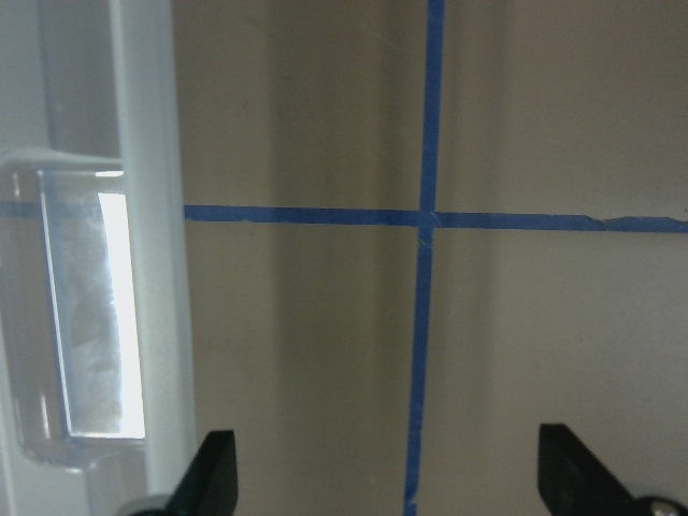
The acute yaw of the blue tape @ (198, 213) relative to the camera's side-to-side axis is 2°.
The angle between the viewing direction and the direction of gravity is 12°.
